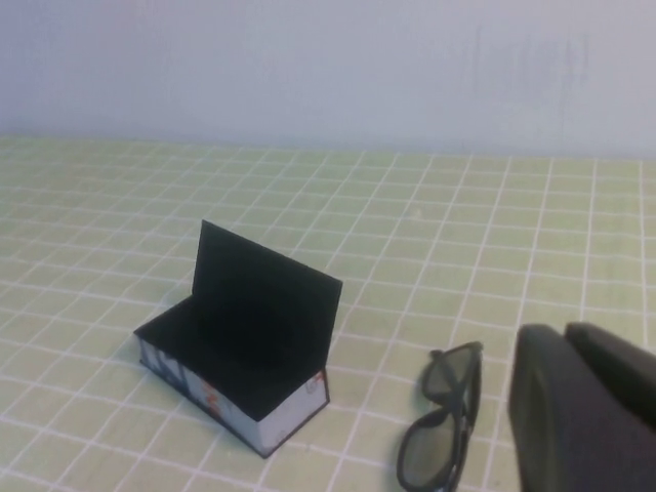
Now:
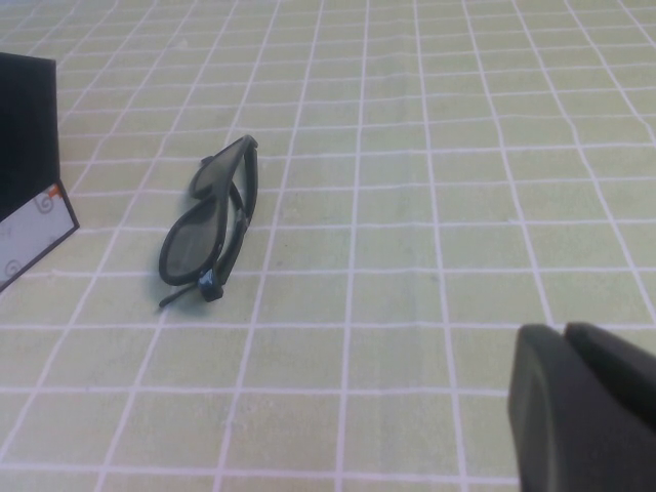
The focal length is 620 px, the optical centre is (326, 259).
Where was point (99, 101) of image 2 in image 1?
[346, 268]
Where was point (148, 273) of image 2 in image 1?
[383, 465]
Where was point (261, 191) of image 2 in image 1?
[484, 396]
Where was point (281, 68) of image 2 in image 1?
[505, 255]
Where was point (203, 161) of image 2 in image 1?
[433, 353]
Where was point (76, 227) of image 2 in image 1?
[327, 401]
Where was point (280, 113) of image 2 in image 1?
[502, 308]
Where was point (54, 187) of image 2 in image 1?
[320, 373]
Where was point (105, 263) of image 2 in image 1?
[349, 446]
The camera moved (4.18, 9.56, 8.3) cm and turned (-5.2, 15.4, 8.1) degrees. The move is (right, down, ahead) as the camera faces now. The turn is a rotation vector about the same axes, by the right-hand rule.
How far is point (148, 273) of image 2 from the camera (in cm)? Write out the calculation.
In image 1: (383, 465)
Lens distortion: small
With the camera's turn undone = (383, 465) rotated by (5.2, -15.4, -8.1) degrees = (240, 407)
Shift in y = 407 - 273 = 134 px
Pixels from centre = 407 - 259 = 148 px
Depth = (focal length × move down - pixels from centre × move ahead) / shift = (620 × 9.56 - 148 × 8.3) / 134 = (5927.2 - 1228.4) / 134 = 4698.8 / 134 = 35.1 cm
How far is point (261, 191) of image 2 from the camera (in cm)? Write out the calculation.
In image 1: (484, 396)
Lens distortion: small
With the camera's turn undone = (484, 396) rotated by (5.2, -15.4, -8.1) degrees = (326, 323)
Shift in y = 323 - 191 = 132 px
Pixels from centre = 323 - 259 = 64 px
Depth = (focal length × move down - pixels from centre × move ahead) / shift = (620 × 9.56 - 64 × 8.3) / 132 = (5927.2 - 531.2) / 132 = 5396 / 132 = 40.9 cm
